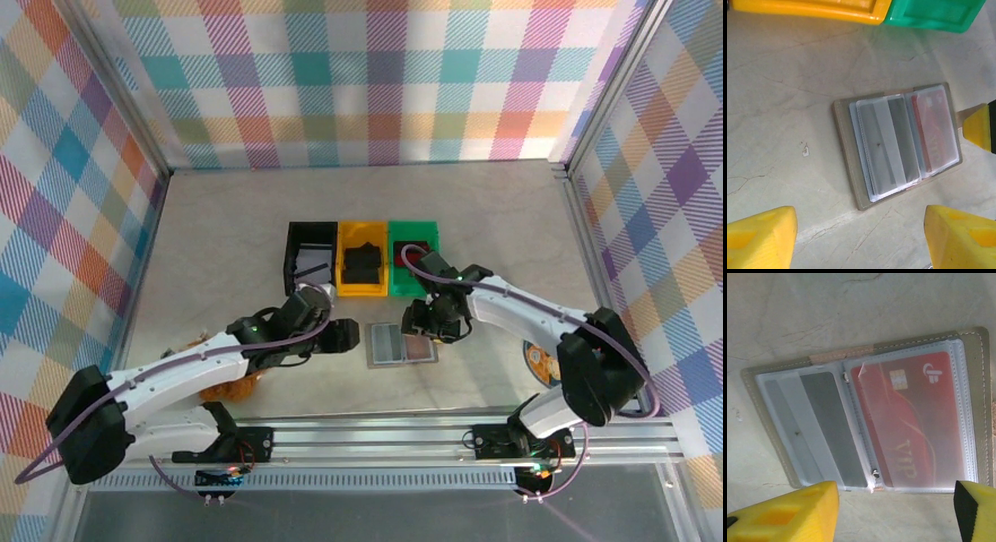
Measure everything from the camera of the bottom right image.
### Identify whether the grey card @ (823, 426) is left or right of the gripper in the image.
Horizontally, the grey card @ (823, 426) is offset from the gripper to the left.

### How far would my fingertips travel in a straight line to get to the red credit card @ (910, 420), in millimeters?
Right now, the red credit card @ (910, 420) is 47 mm from the gripper tips.

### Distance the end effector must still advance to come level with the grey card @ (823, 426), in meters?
Along the gripper's pointing direction, the grey card @ (823, 426) lies ahead of the fingertips by 0.06 m.

